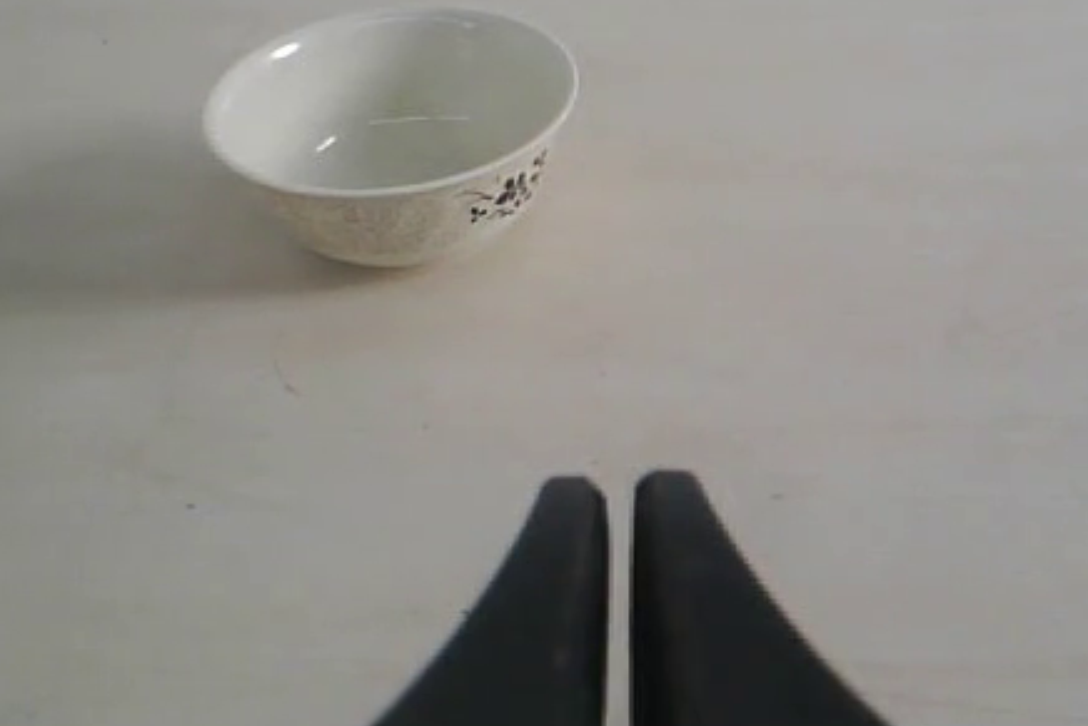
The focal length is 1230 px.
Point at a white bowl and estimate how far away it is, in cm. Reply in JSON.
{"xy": [393, 133], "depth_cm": 47.2}
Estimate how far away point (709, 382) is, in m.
0.38
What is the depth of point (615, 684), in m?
0.10
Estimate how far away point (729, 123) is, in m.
0.50
